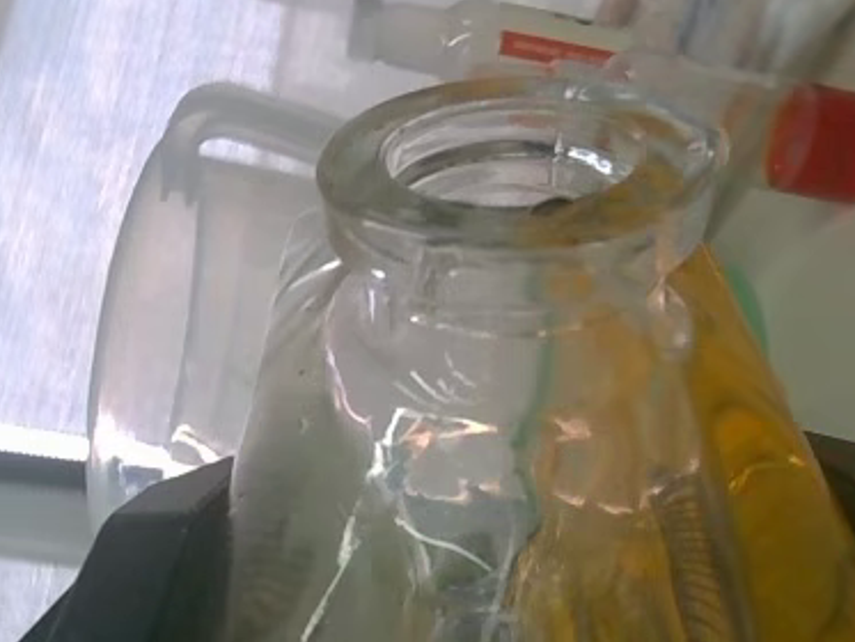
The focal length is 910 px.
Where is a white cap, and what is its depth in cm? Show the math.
Location: (404, 35)
Endpoints: (352, 25), (444, 43)
Size in pixels = √((444 - 352)² + (43 - 25)²) = 94 px
Actual size ≈ 5.7 cm
Distance from the camera = focal length × actual size / size in pixels = 910 × 5.7 / 94 = 55.2 cm
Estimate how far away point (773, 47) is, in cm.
34.5
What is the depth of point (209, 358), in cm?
34.6
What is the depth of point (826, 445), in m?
0.08
